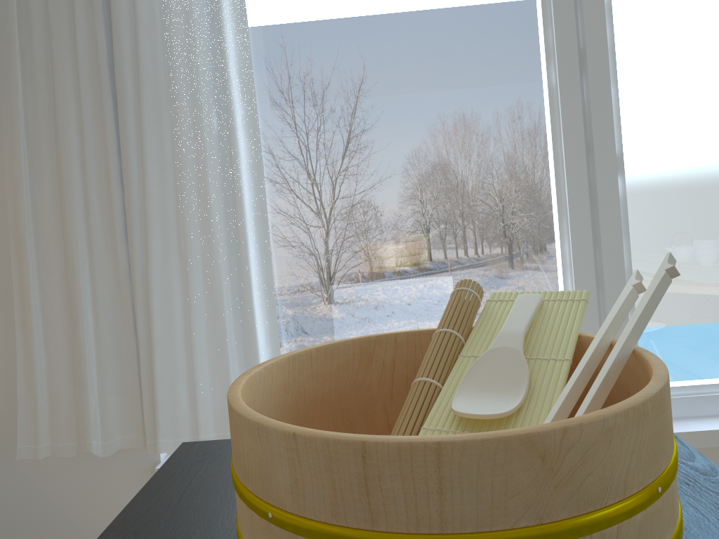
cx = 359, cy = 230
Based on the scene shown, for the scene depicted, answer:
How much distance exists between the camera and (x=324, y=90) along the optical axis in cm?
192

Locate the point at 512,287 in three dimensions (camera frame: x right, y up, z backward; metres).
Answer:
(0.47, -0.18, -1.91)

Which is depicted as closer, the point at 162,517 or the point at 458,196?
the point at 162,517

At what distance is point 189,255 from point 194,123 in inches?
14.7

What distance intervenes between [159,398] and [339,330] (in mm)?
559

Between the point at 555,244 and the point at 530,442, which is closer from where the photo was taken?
the point at 530,442

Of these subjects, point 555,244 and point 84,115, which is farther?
point 555,244

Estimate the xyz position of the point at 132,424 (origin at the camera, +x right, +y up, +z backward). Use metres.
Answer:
(-0.65, -0.56, -1.78)

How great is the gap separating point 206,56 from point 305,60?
0.31 m

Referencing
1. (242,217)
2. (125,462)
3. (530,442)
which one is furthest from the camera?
(125,462)

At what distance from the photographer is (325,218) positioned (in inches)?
76.1

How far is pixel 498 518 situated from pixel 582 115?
168cm

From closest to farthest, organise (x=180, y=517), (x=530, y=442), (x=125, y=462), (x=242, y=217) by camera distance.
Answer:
(x=530, y=442), (x=180, y=517), (x=242, y=217), (x=125, y=462)

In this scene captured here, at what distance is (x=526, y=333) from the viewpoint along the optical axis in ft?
2.12

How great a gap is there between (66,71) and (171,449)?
43.9 inches

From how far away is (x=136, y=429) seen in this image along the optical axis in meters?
1.78

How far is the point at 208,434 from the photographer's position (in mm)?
1735

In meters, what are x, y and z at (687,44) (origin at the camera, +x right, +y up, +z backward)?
(0.99, 0.56, -1.88)

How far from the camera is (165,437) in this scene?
1.72 metres

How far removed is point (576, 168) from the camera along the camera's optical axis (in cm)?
187

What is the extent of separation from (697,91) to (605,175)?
15.1 inches

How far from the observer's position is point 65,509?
1889 mm

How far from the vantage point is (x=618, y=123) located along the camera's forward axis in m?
1.88
